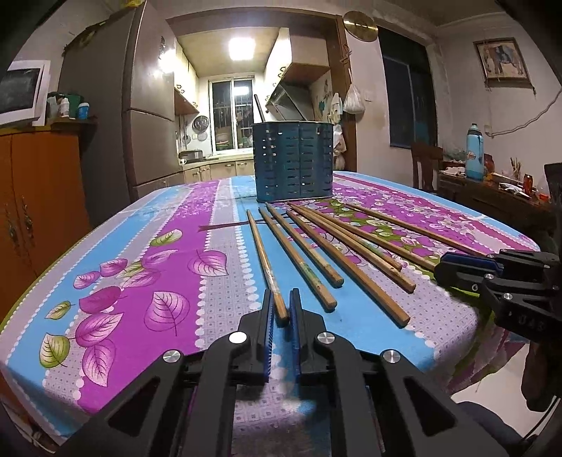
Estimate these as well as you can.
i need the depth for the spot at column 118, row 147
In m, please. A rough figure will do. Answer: 0.68 meters from the camera.
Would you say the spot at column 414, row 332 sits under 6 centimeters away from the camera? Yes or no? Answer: no
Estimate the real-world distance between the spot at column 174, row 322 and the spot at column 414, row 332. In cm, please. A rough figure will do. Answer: I get 14 centimeters.
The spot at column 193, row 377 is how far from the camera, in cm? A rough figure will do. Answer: Maybe 6 centimeters.
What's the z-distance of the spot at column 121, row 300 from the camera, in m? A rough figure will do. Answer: 0.13 meters.
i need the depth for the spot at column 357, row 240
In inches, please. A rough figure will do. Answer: 8 inches.
